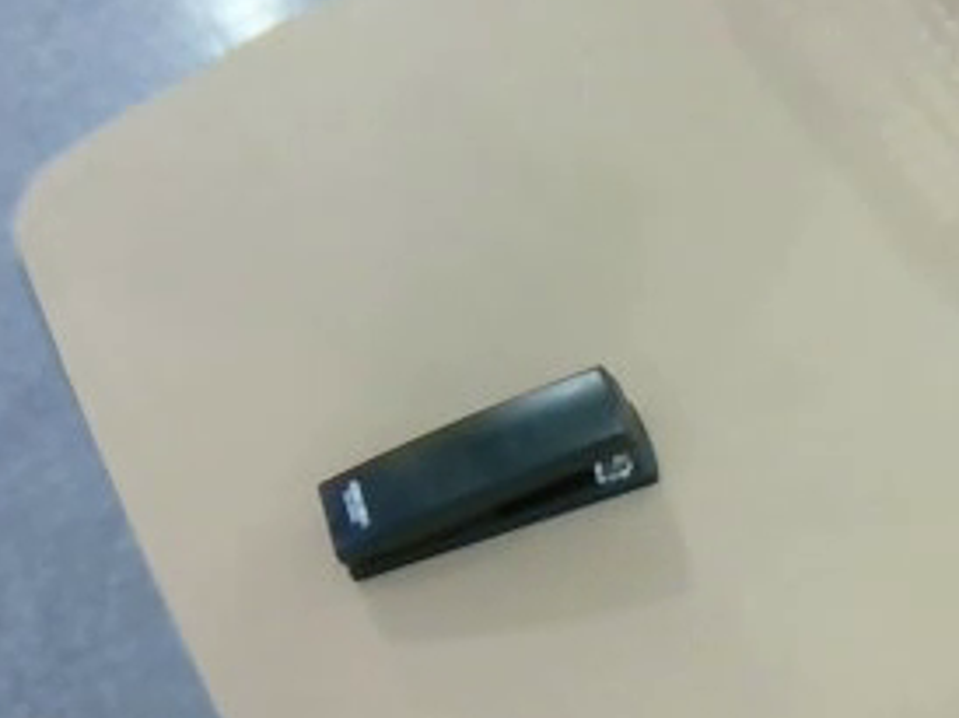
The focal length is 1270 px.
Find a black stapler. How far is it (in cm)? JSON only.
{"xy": [554, 450], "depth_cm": 42.7}
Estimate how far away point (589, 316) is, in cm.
49.3
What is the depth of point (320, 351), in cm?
49.4
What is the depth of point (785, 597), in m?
0.46
